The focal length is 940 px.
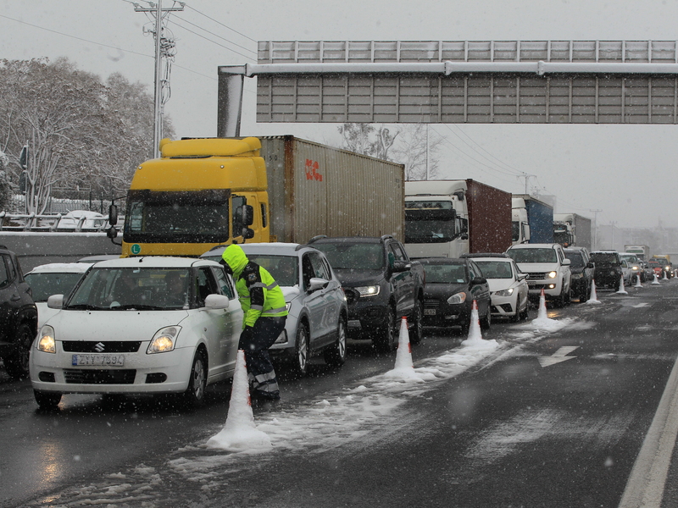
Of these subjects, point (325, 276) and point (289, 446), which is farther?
point (325, 276)

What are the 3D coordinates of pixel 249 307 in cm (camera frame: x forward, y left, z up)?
(981, 93, -56)

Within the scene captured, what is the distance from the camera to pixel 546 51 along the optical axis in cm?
2864

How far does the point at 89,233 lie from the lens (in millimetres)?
29018

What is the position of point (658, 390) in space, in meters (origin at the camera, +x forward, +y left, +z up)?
(10.78, -3.67, -1.57)

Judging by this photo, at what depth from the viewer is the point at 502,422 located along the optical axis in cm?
868

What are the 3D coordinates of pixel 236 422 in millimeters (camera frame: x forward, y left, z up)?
(7725, 836, -1384)

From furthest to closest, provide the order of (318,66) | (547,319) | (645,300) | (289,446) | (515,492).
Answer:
(645,300)
(318,66)
(547,319)
(289,446)
(515,492)

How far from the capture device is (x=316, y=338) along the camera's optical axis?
12327 mm

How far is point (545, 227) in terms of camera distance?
4242cm

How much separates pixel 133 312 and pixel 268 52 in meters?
21.1

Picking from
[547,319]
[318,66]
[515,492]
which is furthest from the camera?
[318,66]

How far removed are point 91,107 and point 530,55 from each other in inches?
1331

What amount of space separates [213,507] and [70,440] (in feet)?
8.88

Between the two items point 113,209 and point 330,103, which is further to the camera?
point 330,103

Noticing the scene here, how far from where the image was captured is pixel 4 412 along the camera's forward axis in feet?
31.2

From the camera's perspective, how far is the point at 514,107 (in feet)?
95.4

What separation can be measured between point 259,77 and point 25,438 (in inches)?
883

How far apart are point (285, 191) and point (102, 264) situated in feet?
25.9

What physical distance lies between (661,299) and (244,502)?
31951 mm

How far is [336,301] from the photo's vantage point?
1352 cm

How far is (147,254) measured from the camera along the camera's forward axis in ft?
54.9

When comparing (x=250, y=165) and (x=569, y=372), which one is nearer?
(x=569, y=372)
